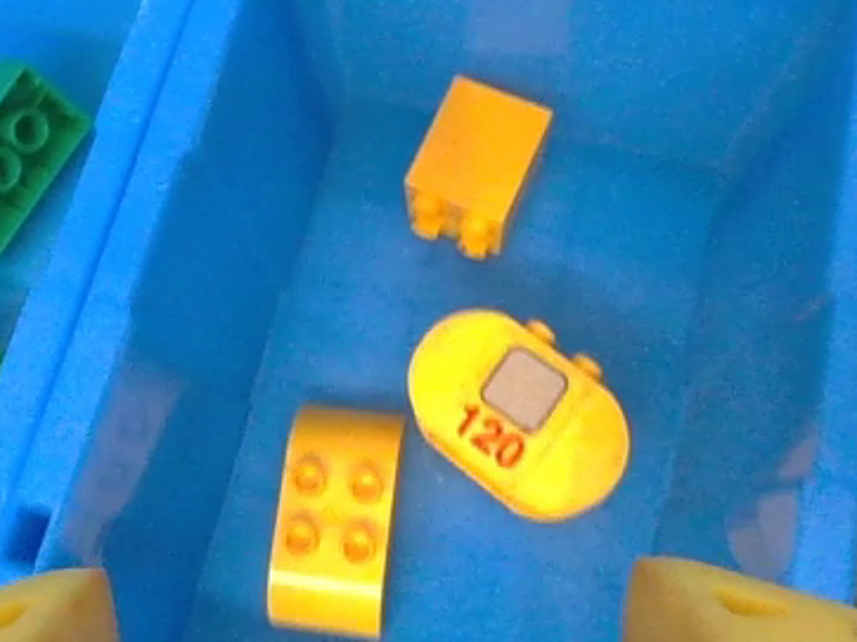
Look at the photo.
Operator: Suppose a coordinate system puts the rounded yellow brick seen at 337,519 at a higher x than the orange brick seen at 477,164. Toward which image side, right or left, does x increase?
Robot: Left
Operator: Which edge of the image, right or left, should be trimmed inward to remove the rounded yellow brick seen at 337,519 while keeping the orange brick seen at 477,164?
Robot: Left
